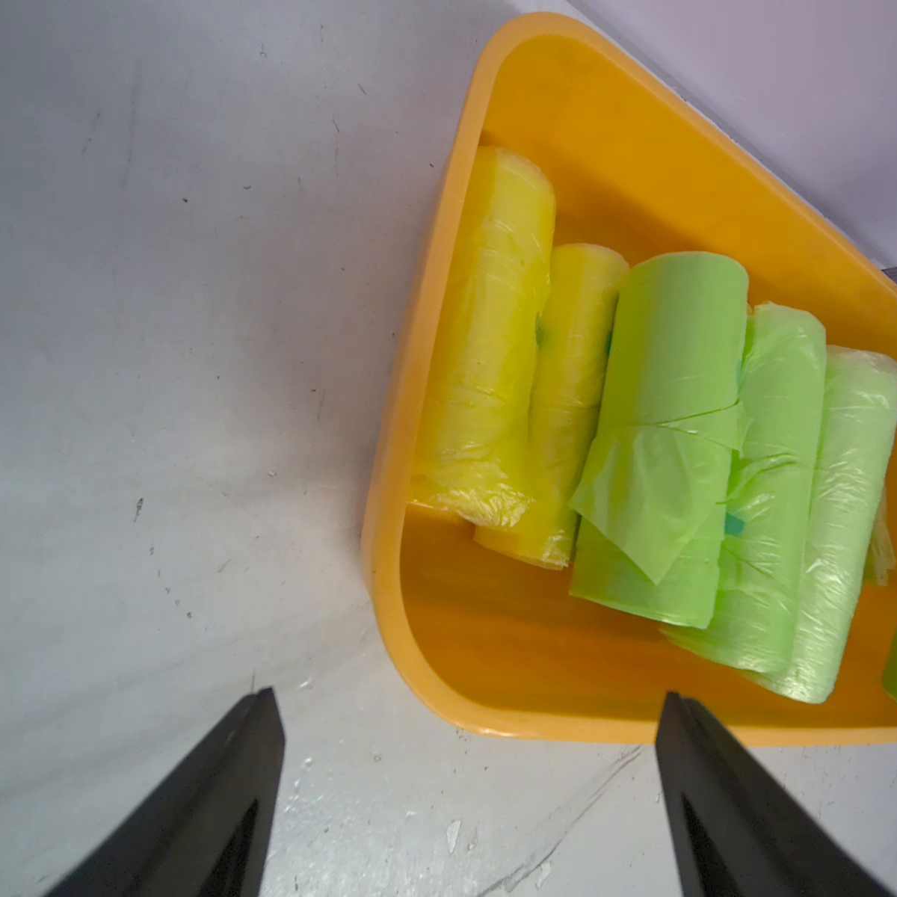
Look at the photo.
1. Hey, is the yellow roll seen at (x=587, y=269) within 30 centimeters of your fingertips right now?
Yes.
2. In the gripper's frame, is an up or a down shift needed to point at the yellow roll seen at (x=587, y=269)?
Up.
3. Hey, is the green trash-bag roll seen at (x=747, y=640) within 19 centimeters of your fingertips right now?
Yes.
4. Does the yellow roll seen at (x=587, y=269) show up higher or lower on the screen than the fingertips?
Higher.
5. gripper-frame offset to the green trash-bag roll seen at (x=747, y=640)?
Right: 9.7 centimeters / down: 6.1 centimeters / forward: 7.6 centimeters.
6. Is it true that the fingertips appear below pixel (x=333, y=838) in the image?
No.
